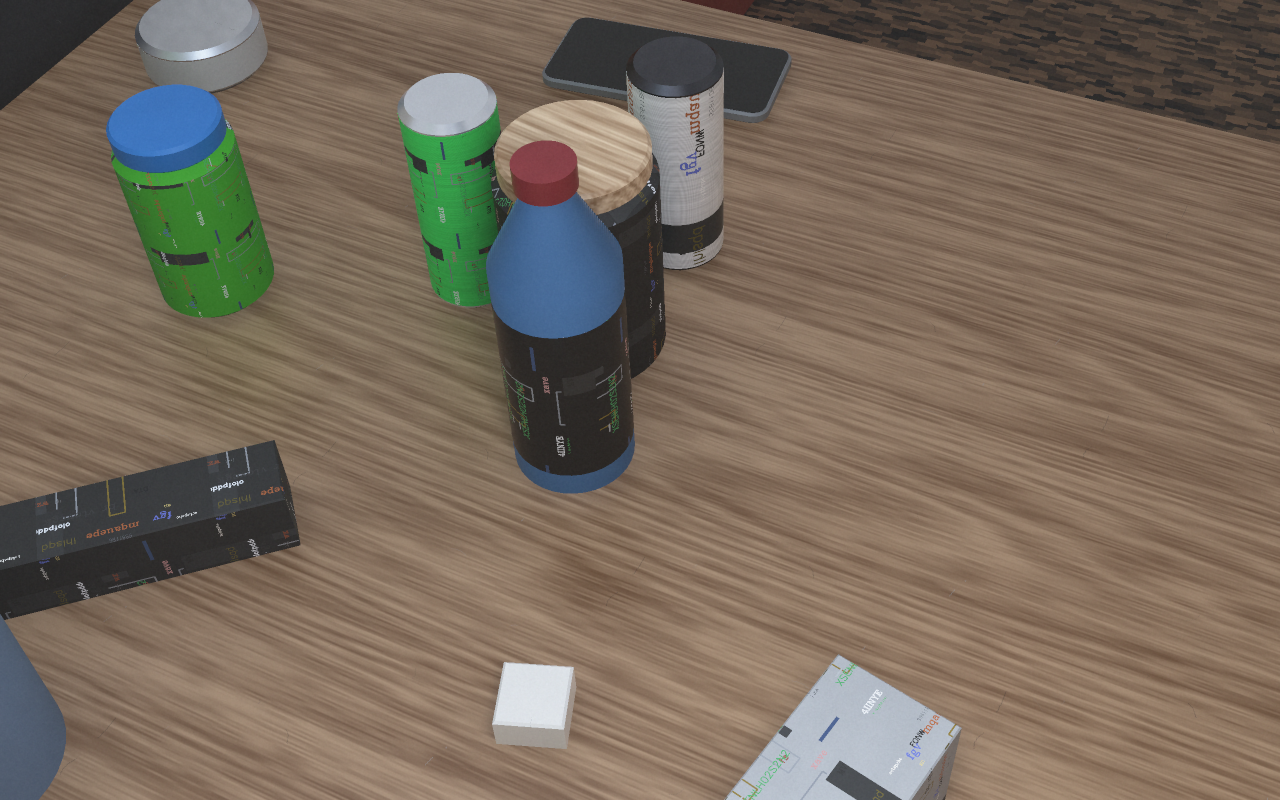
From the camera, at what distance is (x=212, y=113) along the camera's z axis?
32.16 inches

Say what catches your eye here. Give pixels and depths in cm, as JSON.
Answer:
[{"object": "can", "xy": [453, 179], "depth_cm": 81.1}]

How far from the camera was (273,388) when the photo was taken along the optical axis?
0.851m

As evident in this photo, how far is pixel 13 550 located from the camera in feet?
2.402

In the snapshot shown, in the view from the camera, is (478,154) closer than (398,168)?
Yes

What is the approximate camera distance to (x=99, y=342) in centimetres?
88.1

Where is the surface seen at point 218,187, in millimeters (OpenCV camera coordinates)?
(-230, -116, 826)

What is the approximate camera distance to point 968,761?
68.1cm

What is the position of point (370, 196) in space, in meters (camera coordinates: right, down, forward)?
(-0.171, -0.129, 0.959)

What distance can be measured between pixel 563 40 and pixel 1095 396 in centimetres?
45.1

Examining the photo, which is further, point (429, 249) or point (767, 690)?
point (429, 249)

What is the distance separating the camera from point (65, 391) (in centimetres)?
85.6

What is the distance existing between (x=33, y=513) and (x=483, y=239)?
27.6cm

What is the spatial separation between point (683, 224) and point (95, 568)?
14.50 inches

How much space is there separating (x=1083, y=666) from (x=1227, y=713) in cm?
6.6

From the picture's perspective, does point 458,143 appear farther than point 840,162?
No

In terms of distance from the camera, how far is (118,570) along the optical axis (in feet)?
2.460

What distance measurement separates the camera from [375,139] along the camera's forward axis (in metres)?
0.998
